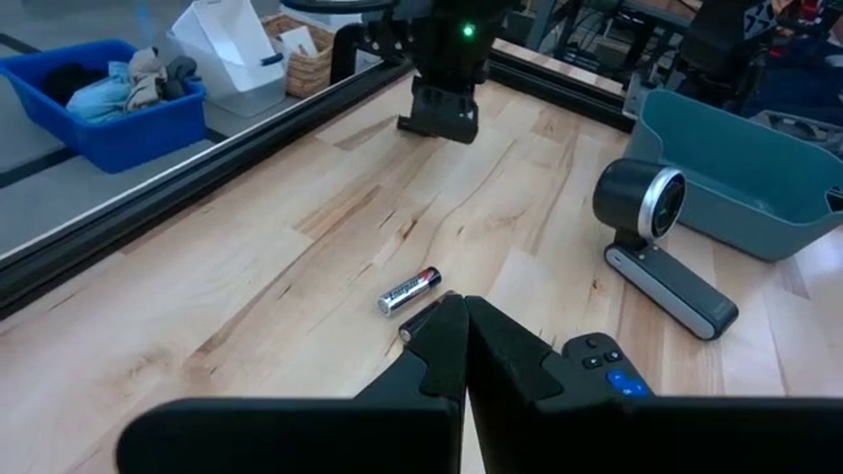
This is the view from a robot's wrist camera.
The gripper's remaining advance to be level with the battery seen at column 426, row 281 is 173 mm.
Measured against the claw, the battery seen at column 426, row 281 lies left.
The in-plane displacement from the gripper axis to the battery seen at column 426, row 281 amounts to 10 mm left and 72 mm down.
